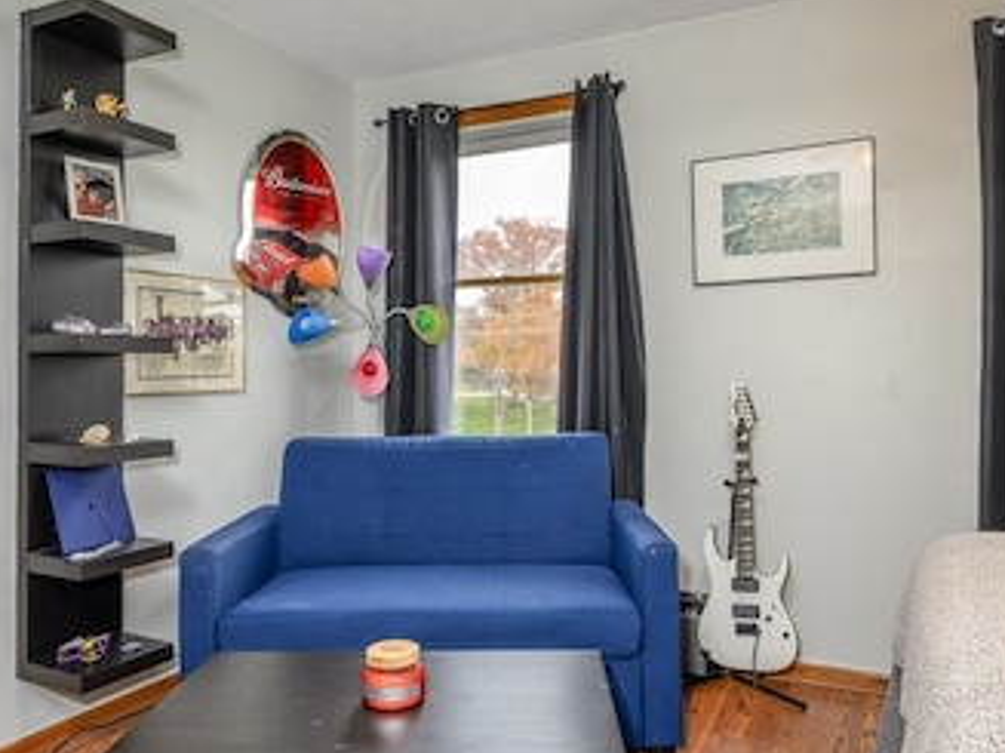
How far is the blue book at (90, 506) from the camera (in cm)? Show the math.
Endpoints: (77, 468), (95, 557)
Actual size ≈ 25.5 cm
Size in the image = sqrt((95 - 77)^2 + (557 - 468)^2) = 91 px
Focal length ≈ 830 px
Distance = focal length * actual size / size in the image = 830 * 25.5 / 91 = 232.6 cm
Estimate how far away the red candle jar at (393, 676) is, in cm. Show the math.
Endpoints: (393, 638), (393, 714)
Actual size ≈ 13.5 cm
Size in the image = 714 - 638 = 76 px
Distance = focal length * actual size / size in the image = 830 * 13.5 / 76 = 147.4 cm
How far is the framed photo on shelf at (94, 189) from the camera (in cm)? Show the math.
Endpoints: (93, 159), (93, 221)
Actual size ≈ 18.3 cm
Size in the image = 221 - 159 = 62 px
Distance = focal length * actual size / size in the image = 830 * 18.3 / 62 = 245.0 cm
